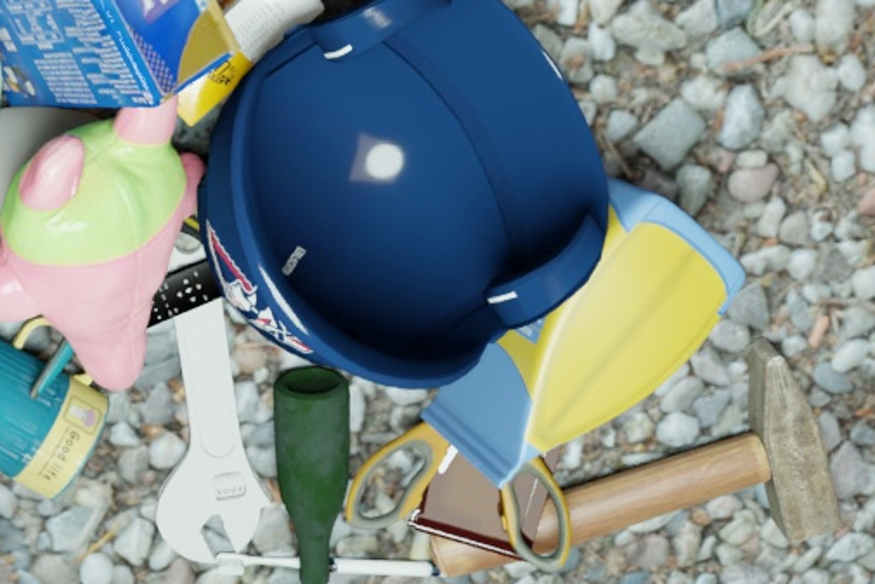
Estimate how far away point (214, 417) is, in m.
1.146
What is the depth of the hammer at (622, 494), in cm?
118.7
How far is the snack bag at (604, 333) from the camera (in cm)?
105.3
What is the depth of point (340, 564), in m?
1.205
